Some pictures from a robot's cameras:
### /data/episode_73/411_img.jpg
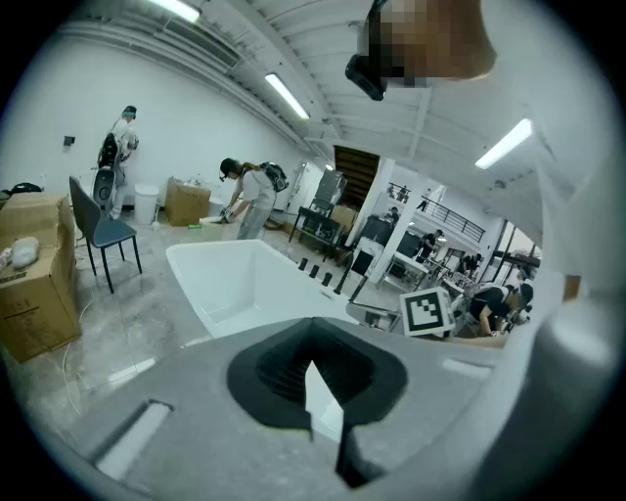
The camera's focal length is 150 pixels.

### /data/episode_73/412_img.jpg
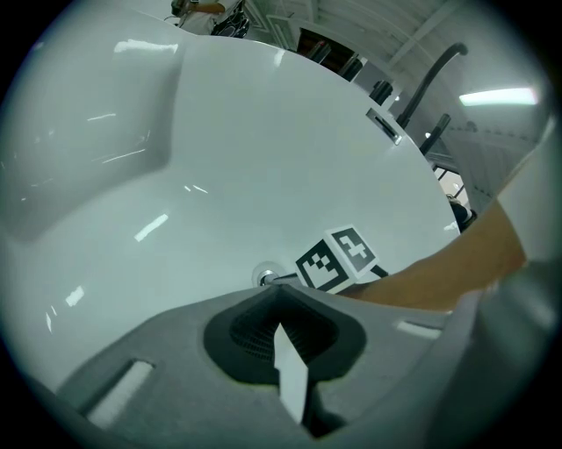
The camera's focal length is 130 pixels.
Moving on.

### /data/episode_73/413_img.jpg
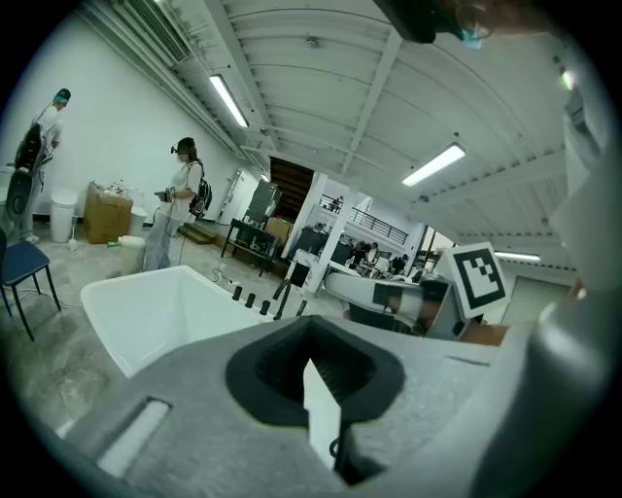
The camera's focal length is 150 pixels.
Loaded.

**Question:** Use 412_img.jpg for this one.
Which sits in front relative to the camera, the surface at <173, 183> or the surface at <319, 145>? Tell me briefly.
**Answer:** The surface at <319, 145> is closer to the camera.

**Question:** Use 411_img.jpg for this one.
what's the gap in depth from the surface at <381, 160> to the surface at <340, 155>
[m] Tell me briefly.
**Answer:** 0.67 m.

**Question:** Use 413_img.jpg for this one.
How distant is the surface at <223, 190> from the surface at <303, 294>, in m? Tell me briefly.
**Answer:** Just about 4.20 m.

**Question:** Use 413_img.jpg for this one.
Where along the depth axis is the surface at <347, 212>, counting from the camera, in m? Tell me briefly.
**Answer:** I'd say 3.24 m.

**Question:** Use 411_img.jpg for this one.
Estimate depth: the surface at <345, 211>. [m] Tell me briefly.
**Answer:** I'd say 3.33 m.

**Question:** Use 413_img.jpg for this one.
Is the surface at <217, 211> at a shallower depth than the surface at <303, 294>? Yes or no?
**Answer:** no

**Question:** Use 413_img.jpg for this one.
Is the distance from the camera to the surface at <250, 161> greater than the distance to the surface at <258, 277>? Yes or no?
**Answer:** yes

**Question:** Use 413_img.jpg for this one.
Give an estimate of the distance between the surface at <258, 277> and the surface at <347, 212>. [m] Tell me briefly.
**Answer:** My estimate is 2.40 m.

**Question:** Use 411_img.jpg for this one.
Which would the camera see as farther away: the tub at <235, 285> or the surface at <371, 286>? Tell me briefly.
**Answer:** The more distant is the surface at <371, 286>.

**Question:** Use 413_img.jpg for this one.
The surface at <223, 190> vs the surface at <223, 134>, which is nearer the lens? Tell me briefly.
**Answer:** The surface at <223, 134> is in front.

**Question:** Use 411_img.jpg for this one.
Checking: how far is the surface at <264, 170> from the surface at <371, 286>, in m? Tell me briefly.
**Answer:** approx 2.76 m

